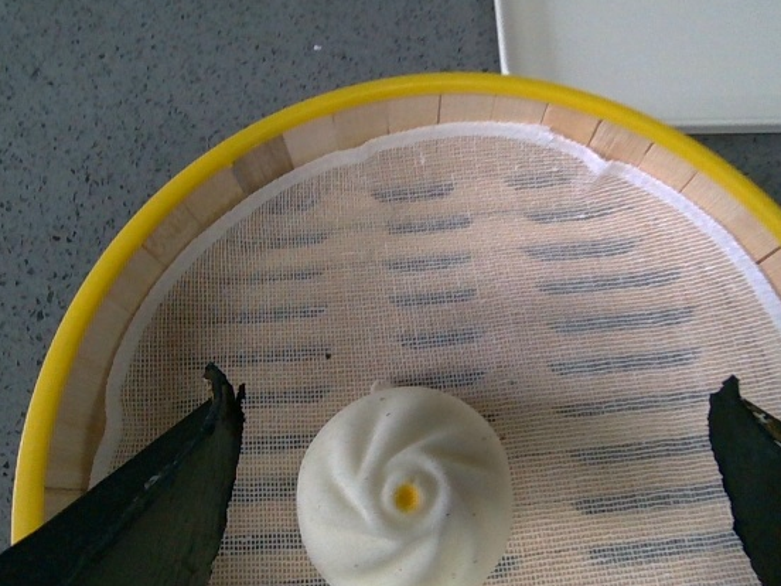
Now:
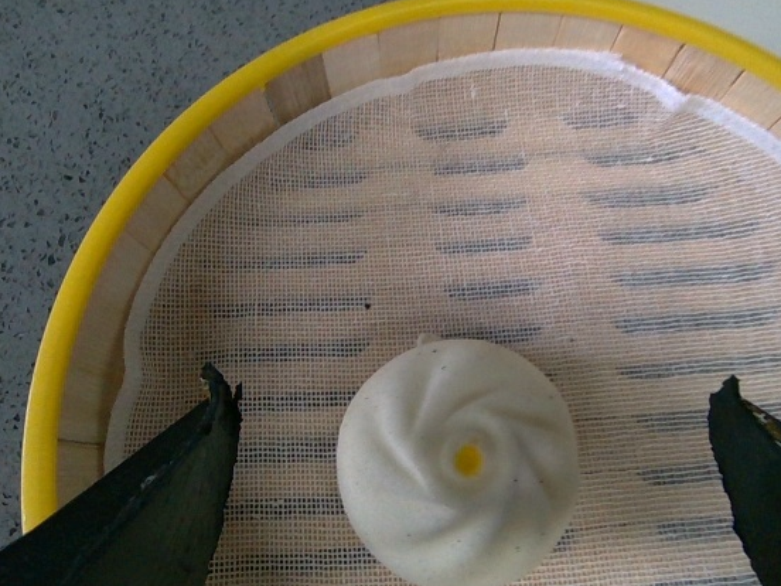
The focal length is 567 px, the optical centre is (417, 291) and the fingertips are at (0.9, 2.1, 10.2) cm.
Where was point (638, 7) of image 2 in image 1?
[560, 89]
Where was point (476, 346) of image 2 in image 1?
[419, 393]
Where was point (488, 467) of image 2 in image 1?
[424, 503]
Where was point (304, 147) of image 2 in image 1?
[271, 212]
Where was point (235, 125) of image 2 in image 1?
[206, 198]
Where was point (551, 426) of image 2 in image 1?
[485, 464]
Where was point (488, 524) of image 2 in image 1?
[426, 554]
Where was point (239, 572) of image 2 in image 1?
out of view
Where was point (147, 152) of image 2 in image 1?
[128, 228]
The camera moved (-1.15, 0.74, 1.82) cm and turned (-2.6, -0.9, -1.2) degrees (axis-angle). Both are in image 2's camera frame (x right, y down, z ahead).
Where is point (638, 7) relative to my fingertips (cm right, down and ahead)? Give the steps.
Same point in image 1: (560, 89)
Lens distortion: small
Without the rotation = (560, 89) rotated by (2.6, 0.9, 1.2) degrees = (577, 62)
Shift in x = 577 - 638 = -61 px
Pixels from centre = 577 - 417 = 160 px
Depth = (focal length * move right - pixels from centre * move ahead) / shift = (567 * (-1.15) - 160 * 1.82) / (-61) = (-652.05 - 291.2) / (-61) = -943.25 / (-61) = 15.5 cm
Right of the camera = (x - centre x) * depth / focal length = (638 - 417) * 15.5 / 567 = 6.0 cm
Down from the camera = (y - centre y) * depth / focal length = (7 - 291) * 15.5 / 567 = -7.8 cm
Offset = (right, down, depth) - fingertips = (6.0, -7.8, 15.5) - (0.9, 2.1, 10.2) = (5.1, -9.9, 5.3) cm
Between the fingers? no
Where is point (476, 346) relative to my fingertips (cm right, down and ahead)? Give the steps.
Same point in image 1: (419, 393)
Lens distortion: small
Without the rotation = (419, 393) rotated by (2.6, 0.9, 1.2) degrees = (426, 367)
Shift in x = 426 - 476 = -50 px
Pixels from centre = 426 - 417 = 9 px
Depth = (focal length * move right - pixels from centre * move ahead) / shift = (567 * (-1.15) - 9 * 1.82) / (-50) = (-652.05 - 16.38) / (-50) = -668.43 / (-50) = 13.4 cm
Right of the camera = (x - centre x) * depth / focal length = (476 - 417) * 13.4 / 567 = 1.4 cm
Down from the camera = (y - centre y) * depth / focal length = (346 - 291) * 13.4 / 567 = 1.3 cm
Offset = (right, down, depth) - fingertips = (1.4, 1.3, 13.4) - (0.9, 2.1, 10.2) = (0.5, -0.8, 3.2) cm
Between the fingers? no
